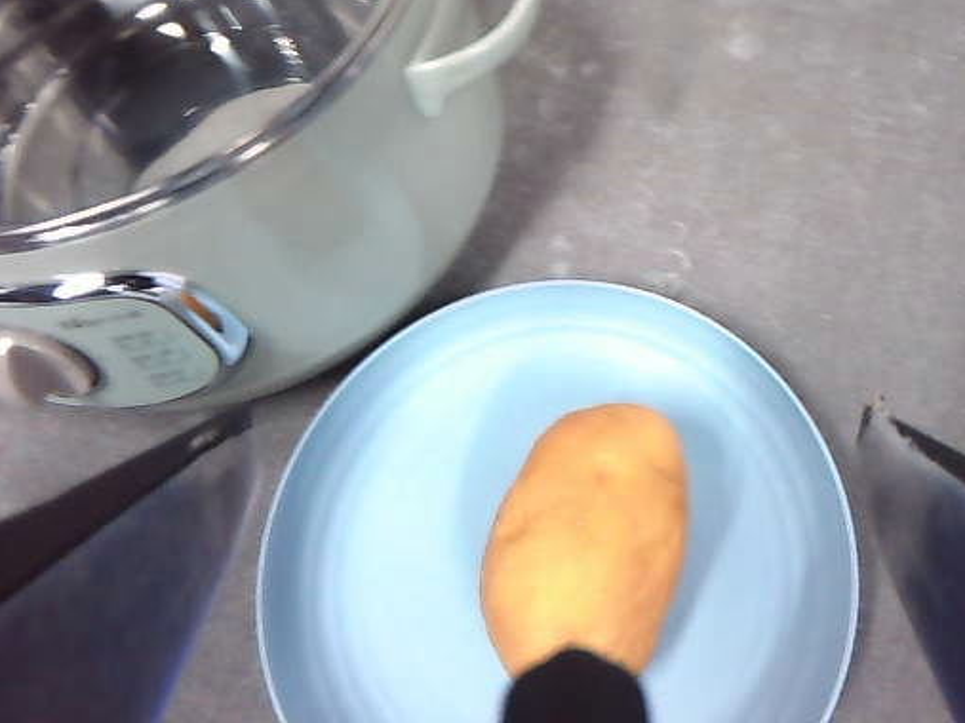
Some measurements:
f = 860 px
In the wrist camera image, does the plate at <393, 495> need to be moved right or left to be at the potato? right
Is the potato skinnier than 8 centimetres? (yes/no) yes
